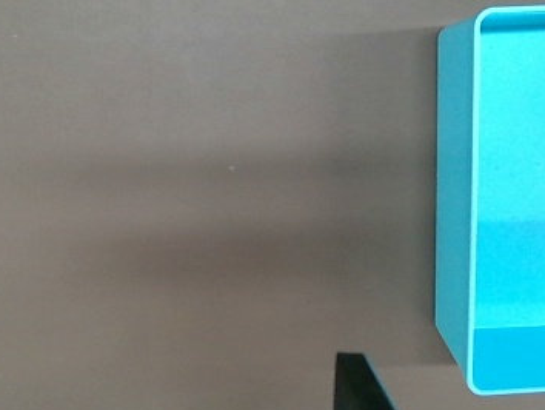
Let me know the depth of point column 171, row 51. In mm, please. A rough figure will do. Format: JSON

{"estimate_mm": 540}

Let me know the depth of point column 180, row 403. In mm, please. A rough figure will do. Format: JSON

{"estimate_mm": 628}

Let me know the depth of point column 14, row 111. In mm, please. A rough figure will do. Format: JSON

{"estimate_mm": 538}

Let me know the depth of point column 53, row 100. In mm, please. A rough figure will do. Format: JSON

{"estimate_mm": 540}

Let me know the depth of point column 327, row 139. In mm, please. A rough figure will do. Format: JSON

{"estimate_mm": 576}

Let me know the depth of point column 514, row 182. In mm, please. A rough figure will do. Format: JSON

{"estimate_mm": 603}

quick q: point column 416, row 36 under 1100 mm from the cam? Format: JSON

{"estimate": true}

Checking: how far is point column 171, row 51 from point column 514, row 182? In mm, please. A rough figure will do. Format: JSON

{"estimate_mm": 353}

